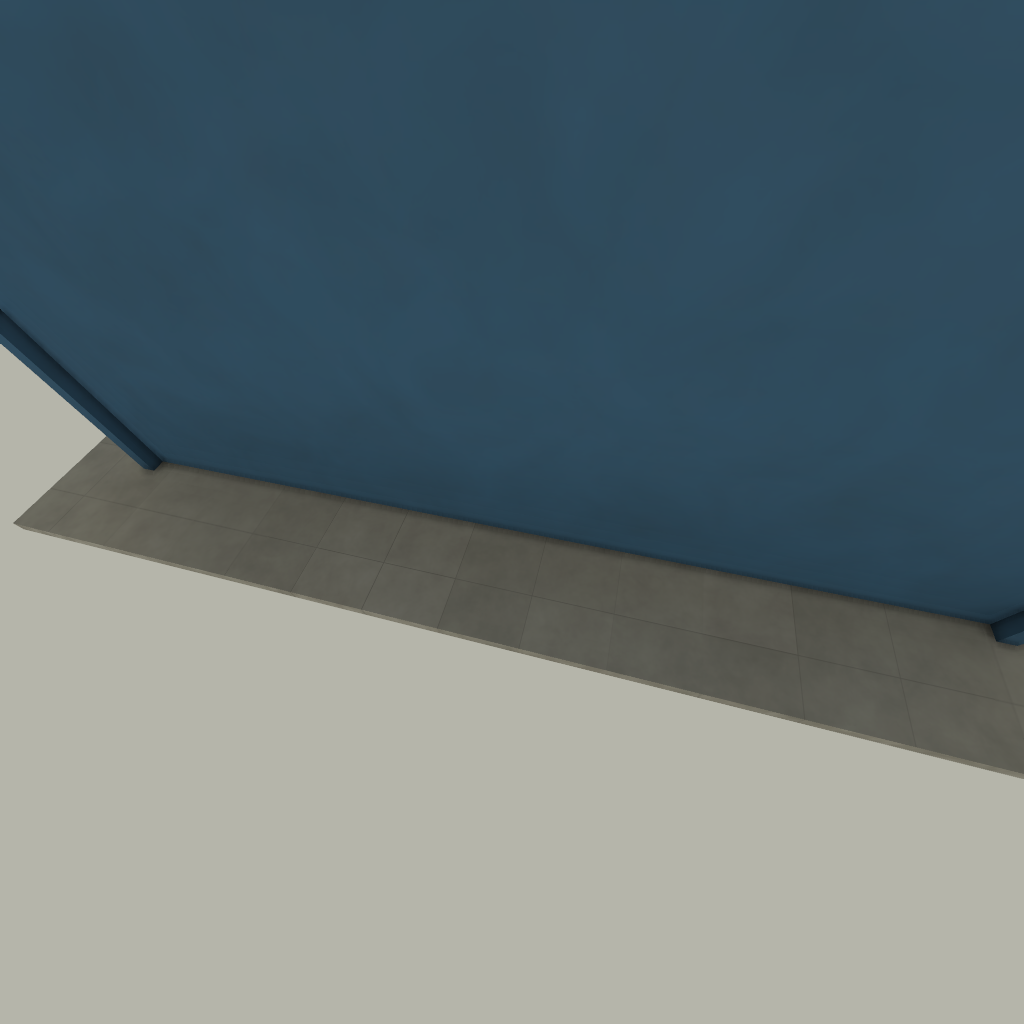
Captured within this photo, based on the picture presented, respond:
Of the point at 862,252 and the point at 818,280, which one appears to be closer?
the point at 862,252

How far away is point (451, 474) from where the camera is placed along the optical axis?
5.110 feet

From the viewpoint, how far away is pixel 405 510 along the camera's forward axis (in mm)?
1847

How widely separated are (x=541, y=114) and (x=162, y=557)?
2.002 meters

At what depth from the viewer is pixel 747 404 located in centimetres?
102.0

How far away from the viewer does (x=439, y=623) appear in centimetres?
155.5

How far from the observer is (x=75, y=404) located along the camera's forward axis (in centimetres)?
172.5

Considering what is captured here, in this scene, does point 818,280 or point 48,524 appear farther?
point 48,524

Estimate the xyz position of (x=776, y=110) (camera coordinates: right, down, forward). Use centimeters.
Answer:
(37.9, -57.6, 62.2)

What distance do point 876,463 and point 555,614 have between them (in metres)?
1.010

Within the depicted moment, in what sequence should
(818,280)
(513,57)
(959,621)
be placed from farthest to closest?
(959,621)
(818,280)
(513,57)

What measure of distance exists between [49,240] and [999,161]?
2.009 meters

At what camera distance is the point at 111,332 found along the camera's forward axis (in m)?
1.402

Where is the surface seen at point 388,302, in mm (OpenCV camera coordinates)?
(-298, -505, 1046)

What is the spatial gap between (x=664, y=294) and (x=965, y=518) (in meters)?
1.017

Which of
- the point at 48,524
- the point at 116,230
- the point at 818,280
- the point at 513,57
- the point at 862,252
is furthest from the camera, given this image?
the point at 48,524

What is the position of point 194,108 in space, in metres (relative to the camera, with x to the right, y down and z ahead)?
(-0.595, -0.756, 0.813)

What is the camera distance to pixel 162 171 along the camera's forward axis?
36.48 inches

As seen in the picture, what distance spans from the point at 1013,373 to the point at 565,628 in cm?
123.3

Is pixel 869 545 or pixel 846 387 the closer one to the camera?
pixel 846 387

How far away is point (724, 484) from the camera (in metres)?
1.250

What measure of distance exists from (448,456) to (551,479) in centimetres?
35.9

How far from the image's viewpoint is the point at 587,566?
1656 mm
